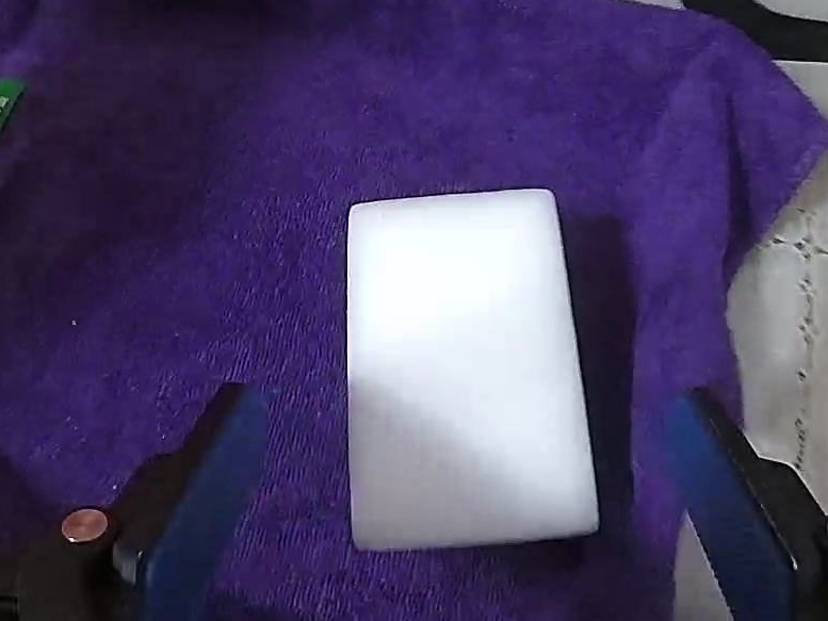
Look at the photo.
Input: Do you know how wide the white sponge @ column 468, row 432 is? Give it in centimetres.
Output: about 4.8 centimetres
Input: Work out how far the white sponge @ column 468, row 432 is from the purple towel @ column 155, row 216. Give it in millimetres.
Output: about 126 millimetres
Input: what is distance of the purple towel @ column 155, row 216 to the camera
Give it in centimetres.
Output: about 19.1 centimetres
